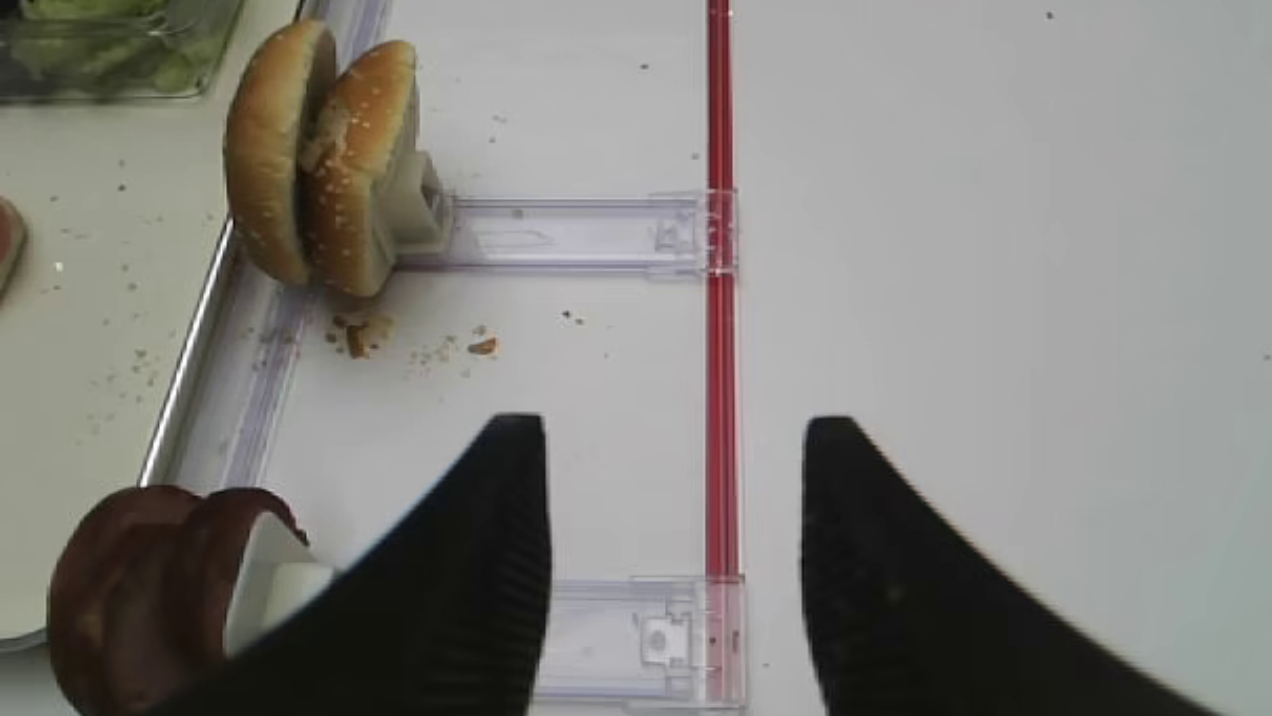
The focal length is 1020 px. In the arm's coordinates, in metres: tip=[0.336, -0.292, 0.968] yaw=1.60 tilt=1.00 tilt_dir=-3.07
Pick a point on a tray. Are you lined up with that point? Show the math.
Tray: pixel (192, 349)
Where the gripper would land if it went straight down: below the picture
Offset right in the picture: about -0.186 m
Offset up in the picture: about 0.134 m
Picture right, in the arm's axes = (cos(yaw), sin(yaw)) = (cos(1.60), sin(1.60)) = (-0.029, 1.000)
Picture up, in the arm's axes = (-sin(yaw), cos(yaw)) = (-1.000, -0.029)
Move = offset right * picture right + offset up * picture up = -0.186 * (-0.029, 1.000) + 0.134 * (-1.000, -0.029) = (-0.129, -0.190) m
Goal = tip + move = (0.336, -0.292) + (-0.129, -0.190) = (0.207, -0.482) m
Length of the move = sqrt((-0.129)^2 + (-0.190)^2) = 0.230 m
Lined up (within 0.02 m)? 0.230 >= 0.02, so no
